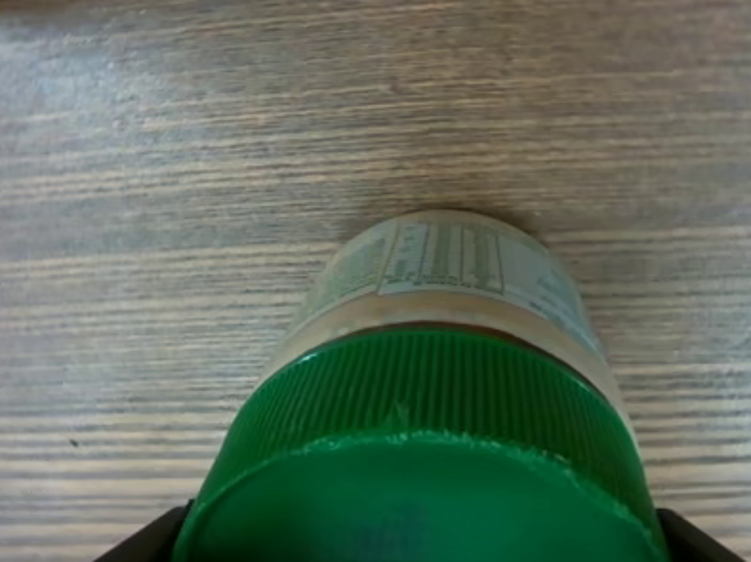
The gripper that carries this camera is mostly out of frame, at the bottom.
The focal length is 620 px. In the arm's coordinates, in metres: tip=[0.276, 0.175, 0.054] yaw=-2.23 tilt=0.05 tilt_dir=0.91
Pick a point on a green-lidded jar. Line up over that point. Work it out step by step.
Green-lidded jar: pixel (422, 521)
Where the gripper would land: (438, 340)
Gap right in the image ~ 0.001 m
Gap up in the image ~ 0.021 m, after correcting for the viewing angle (in raw pixels, the point is below the landing spot)
Image right, in the arm's axes = (cos(yaw), sin(yaw)) = (cos(-2.23), sin(-2.23)) = (-0.612, -0.790)
Image up, in the arm's axes = (-sin(yaw), cos(yaw)) = (0.790, -0.612)
Move = gap right * image right + gap up * image up = 0.001 * (-0.612, -0.790) + 0.021 * (0.790, -0.612) = (0.016, -0.014) m
Target = tip + move = (0.276, 0.175) + (0.016, -0.014) = (0.292, 0.161) m
Distance to move = sqrt(0.016**2 + (-0.014)**2) = 0.021 m
Lined up to begin with (within 0.02 m)? 0.021 >= 0.02, so no
